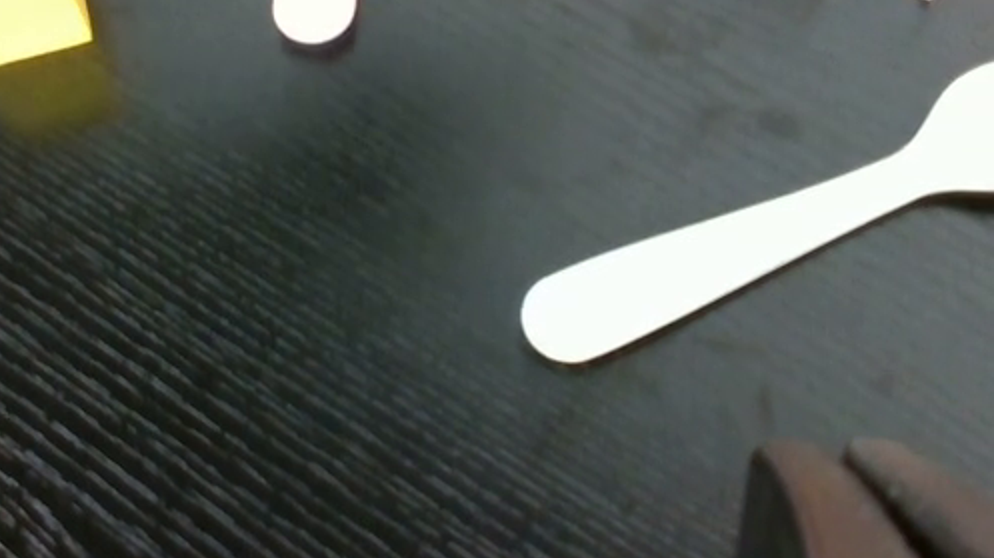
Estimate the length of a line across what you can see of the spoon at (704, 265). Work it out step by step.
Physical span ~ 12.4 cm
Edge pixels: (536, 348), (975, 134)
Span in the image = sqrt((975 - 536)**2 + (348 - 134)**2) = 488 px
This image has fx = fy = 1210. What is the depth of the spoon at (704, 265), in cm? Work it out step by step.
Depth = focal length * physical span / span in the image = 1210 * 12.4 / 488 = 30.7 cm
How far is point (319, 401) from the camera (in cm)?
29.1
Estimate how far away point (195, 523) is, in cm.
9.9
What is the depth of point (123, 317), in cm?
30.4
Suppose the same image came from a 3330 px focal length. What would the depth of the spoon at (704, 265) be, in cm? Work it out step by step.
Depth = focal length * physical span / span in the image = 3330 * 12.4 / 488 = 84.6 cm
